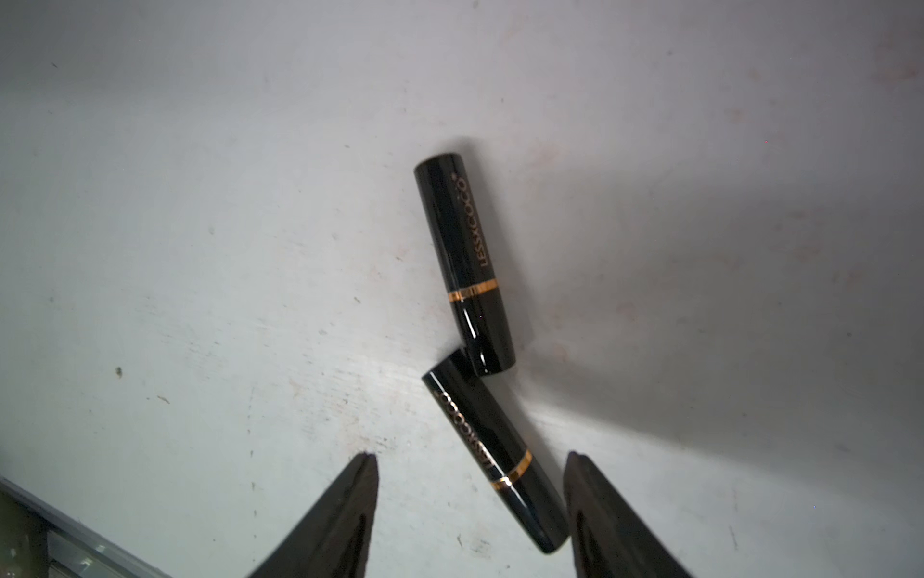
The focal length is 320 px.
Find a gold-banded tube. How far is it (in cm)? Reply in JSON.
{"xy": [505, 482], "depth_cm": 12.5}
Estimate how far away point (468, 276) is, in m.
0.120
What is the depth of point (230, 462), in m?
0.189
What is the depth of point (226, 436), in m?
0.187
